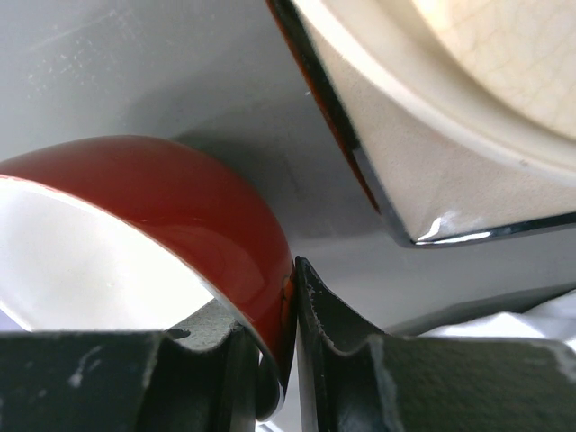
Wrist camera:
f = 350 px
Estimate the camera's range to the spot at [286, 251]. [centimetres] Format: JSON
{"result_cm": 11.6}
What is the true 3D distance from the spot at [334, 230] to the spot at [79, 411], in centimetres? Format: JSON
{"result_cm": 13.2}
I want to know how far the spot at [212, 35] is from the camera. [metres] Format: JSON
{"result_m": 0.111}
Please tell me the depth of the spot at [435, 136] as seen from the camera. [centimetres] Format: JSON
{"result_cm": 10.1}
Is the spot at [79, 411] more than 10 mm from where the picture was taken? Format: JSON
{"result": true}
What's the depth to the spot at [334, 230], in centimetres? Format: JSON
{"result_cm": 15.5}
